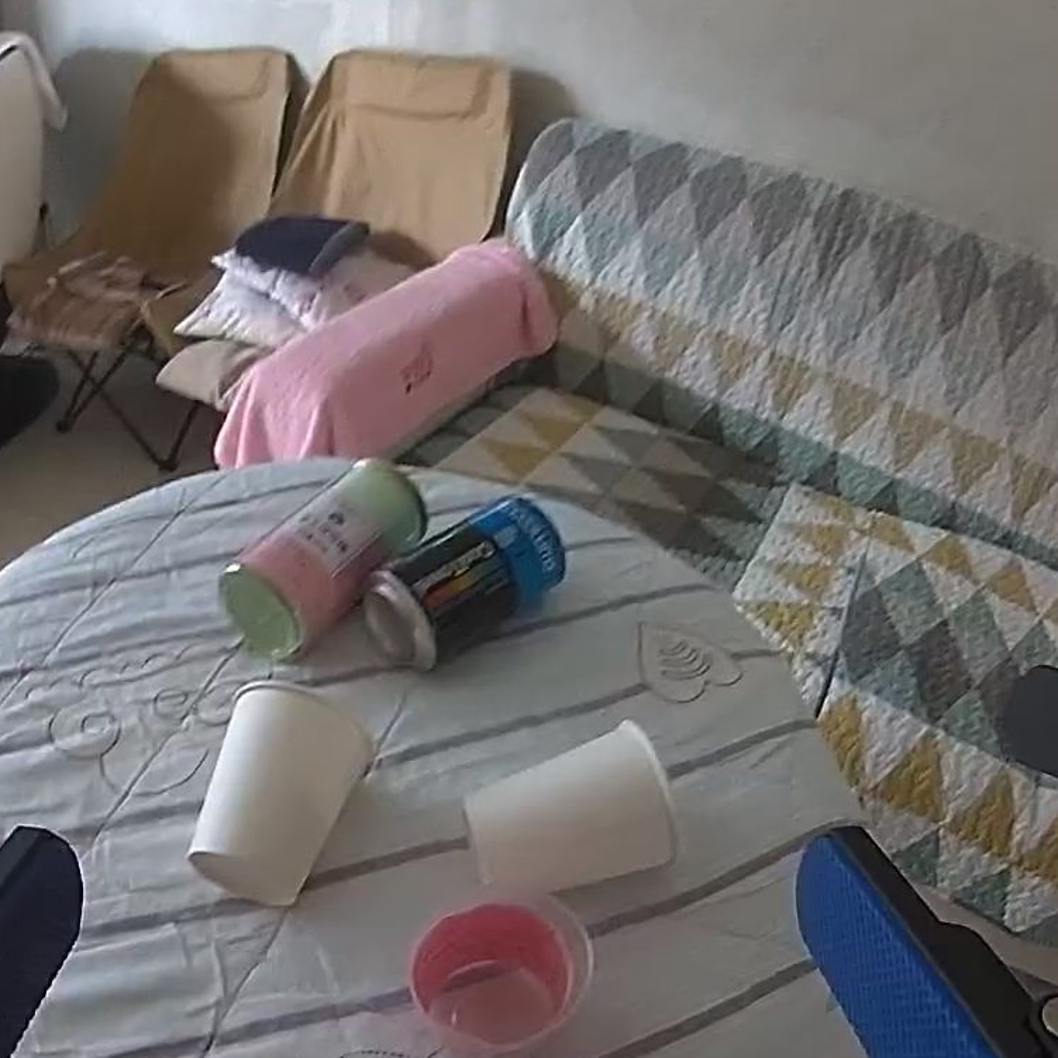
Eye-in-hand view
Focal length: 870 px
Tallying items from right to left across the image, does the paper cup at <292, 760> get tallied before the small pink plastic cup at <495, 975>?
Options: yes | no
no
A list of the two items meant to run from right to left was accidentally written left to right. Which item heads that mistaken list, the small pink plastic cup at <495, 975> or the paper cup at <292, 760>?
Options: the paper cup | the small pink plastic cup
the paper cup
